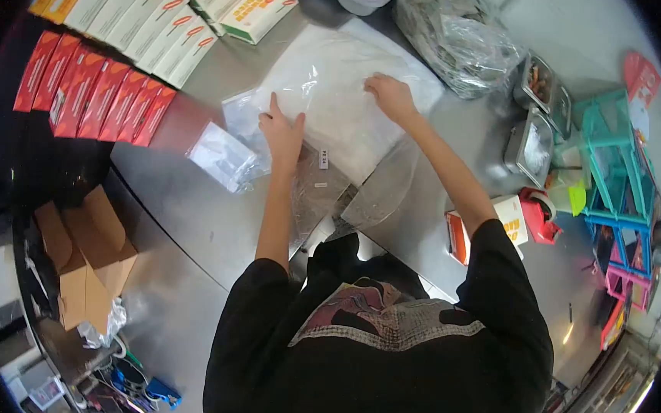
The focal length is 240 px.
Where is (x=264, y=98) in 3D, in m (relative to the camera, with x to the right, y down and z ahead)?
(-0.131, -0.218, 0.431)

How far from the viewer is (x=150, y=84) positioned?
378mm

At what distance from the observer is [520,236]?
1.315 ft

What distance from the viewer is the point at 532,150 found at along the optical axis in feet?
1.271

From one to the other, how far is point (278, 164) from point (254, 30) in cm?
35.3

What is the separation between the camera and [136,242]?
0.530 meters

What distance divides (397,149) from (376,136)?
5.1 cm

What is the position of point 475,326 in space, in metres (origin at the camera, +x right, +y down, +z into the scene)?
(0.155, 0.126, 0.194)

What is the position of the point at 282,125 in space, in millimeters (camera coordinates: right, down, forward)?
(-87, -149, 411)

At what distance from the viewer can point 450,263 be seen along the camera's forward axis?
486 millimetres

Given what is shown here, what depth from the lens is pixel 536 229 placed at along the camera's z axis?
438 millimetres

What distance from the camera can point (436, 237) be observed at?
1.657 ft

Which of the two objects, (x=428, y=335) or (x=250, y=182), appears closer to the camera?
(x=428, y=335)

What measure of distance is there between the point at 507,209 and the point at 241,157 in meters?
0.588

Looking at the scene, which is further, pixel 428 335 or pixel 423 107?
pixel 423 107

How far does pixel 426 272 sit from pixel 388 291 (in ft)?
0.708

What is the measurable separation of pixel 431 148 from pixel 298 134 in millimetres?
235

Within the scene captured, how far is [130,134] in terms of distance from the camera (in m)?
0.417

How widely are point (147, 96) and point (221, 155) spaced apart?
0.258 metres

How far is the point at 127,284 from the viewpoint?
55.5 cm
